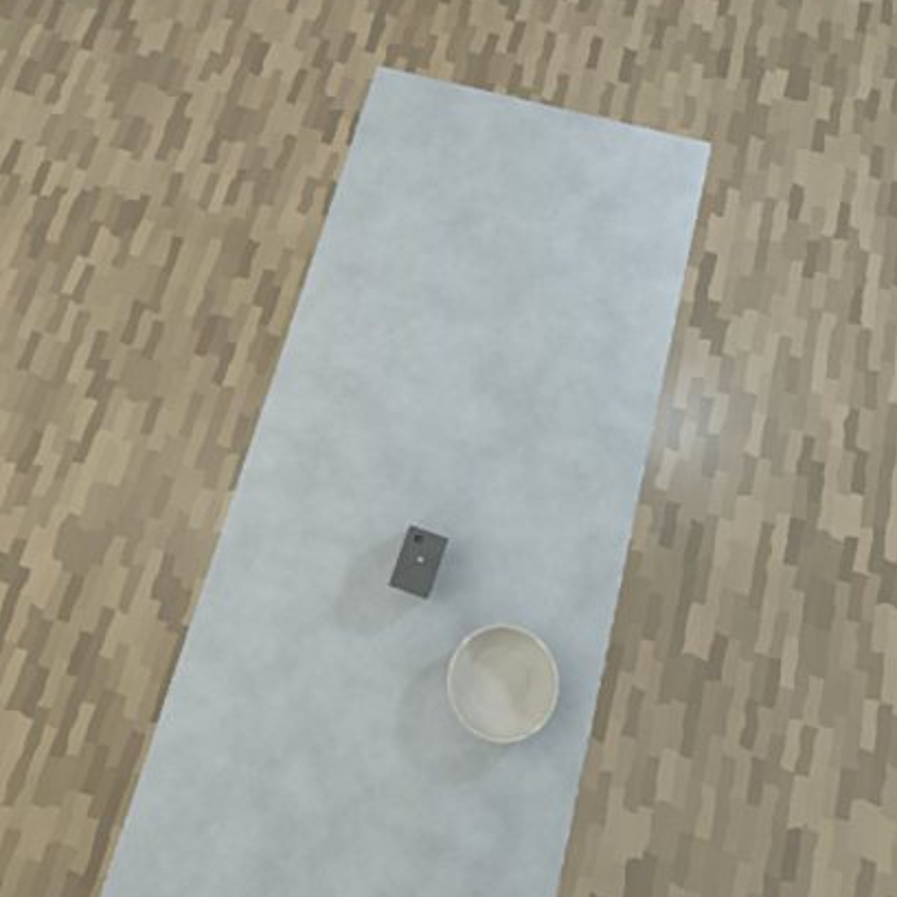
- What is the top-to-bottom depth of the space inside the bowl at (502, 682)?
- Approx. 3 cm.
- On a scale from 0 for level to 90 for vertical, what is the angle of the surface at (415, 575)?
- Approx. 0°.
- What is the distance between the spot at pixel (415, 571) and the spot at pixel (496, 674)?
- Approx. 17 cm.
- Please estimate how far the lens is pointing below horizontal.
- Approx. 80°.
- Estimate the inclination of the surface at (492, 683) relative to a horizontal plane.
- Approx. 0°.
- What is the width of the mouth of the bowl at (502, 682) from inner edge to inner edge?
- Approx. 13 cm.
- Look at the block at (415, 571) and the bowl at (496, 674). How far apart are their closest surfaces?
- Approx. 7 cm.
